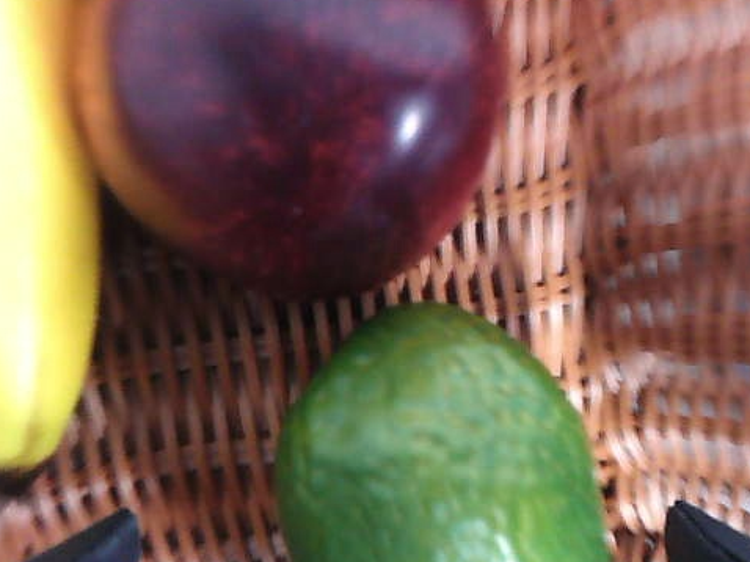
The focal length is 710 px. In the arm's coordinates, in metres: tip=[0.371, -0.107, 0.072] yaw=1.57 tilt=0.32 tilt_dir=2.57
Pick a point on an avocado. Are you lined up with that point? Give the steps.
Avocado: at (441, 512)
Where the gripper would land: (411, 525)
Gap right in the picture ≈ 0.001 m
Gap up in the picture ≈ 0.009 m
Picture right, in the arm's axes = (cos(yaw), sin(yaw)) = (cos(1.57), sin(1.57)) = (0.001, 1.000)
Picture up, in the arm's axes = (-sin(yaw), cos(yaw)) = (-1.000, 0.001)
Move = gap right * picture right + gap up * picture up = 0.001 * (0.001, 1.000) + 0.009 * (-1.000, 0.001) = (-0.009, 0.001) m
Target = tip + move = (0.371, -0.107) + (-0.009, 0.001) = (0.362, -0.106) m
Distance to move = sqrt((-0.009)^2 + 0.001^2) = 0.009 m
Lined up (within 0.02 m)? 0.009 < 0.02, so yes
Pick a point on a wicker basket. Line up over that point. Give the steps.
Wicker basket: at (724, 259)
Where the gripper would land: (411, 525)
Gap right in the picture ≈ 0.066 m
Gap up in the picture ≈ 0.045 m
Picture right, in the arm's axes = (cos(yaw), sin(yaw)) = (cos(1.57), sin(1.57)) = (0.001, 1.000)
Picture up, in the arm's axes = (-sin(yaw), cos(yaw)) = (-1.000, 0.001)
Move = gap right * picture right + gap up * picture up = 0.066 * (0.001, 1.000) + 0.045 * (-1.000, 0.001) = (-0.045, 0.066) m
Target = tip + move = (0.371, -0.107) + (-0.045, 0.066) = (0.326, -0.041) m
Distance to move = sqrt((-0.045)^2 + 0.066^2) = 0.080 m
Lined up already (within 0.02 m)? 0.080 >= 0.02, so no
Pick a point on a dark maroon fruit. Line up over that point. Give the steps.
Dark maroon fruit: at (302, 118)
Where the gripper would land: (411, 525)
Gap right in the picture ≈ -0.017 m
Gap up in the picture ≈ 0.063 m
Picture right, in the arm's axes = (cos(yaw), sin(yaw)) = (cos(1.57), sin(1.57)) = (0.001, 1.000)
Picture up, in the arm's axes = (-sin(yaw), cos(yaw)) = (-1.000, 0.001)
Move = gap right * picture right + gap up * picture up = -0.017 * (0.001, 1.000) + 0.063 * (-1.000, 0.001) = (-0.063, -0.017) m
Target = tip + move = (0.371, -0.107) + (-0.063, -0.017) = (0.308, -0.124) m
Distance to move = sqrt((-0.063)^2 + (-0.017)^2) = 0.065 m
Lined up already (within 0.02 m)? 0.065 >= 0.02, so no
